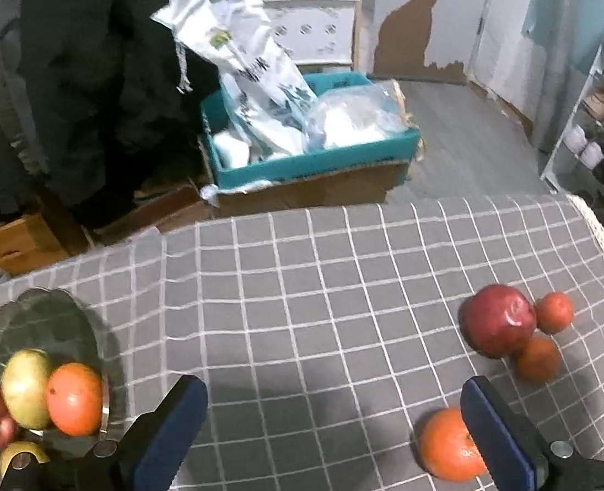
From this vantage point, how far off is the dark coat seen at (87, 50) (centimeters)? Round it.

It's about 37 centimeters away.

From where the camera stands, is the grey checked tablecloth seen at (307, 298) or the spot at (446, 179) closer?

That would be the grey checked tablecloth seen at (307, 298).

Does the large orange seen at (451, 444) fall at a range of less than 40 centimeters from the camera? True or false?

True.

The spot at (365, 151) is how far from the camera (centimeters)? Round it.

Depth: 53 centimeters.

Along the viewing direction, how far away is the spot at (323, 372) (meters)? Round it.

Looks like 0.28 meters.

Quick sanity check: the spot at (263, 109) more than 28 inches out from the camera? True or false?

False.

